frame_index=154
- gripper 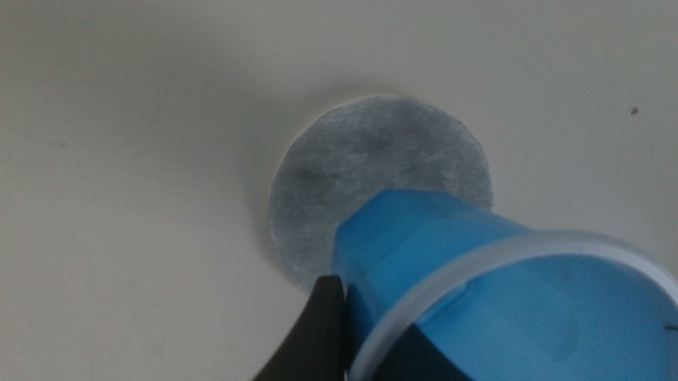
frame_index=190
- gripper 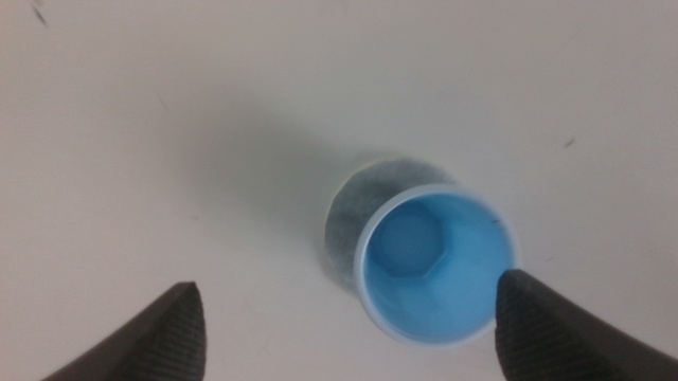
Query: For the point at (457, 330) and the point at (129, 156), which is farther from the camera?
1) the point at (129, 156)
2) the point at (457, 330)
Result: 1
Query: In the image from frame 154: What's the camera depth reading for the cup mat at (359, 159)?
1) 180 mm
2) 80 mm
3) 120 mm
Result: 1
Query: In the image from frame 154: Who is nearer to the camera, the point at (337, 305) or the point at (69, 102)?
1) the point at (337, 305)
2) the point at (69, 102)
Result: 1
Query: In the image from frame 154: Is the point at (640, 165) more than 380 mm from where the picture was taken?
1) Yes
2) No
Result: 2
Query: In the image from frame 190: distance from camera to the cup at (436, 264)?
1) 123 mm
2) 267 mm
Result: 2
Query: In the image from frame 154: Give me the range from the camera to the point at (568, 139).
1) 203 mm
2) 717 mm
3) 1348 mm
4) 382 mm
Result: 1
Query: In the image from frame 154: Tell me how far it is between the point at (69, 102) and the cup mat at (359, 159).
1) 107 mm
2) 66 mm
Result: 1
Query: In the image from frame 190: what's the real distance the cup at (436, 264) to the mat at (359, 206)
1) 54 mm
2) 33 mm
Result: 1
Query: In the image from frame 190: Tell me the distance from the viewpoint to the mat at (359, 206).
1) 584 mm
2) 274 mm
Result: 2
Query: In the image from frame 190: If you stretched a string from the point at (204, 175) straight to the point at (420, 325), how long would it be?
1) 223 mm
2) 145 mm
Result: 2
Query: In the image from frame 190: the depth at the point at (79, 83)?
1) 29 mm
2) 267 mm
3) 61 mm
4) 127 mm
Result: 2
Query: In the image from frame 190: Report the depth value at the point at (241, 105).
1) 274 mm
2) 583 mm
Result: 1
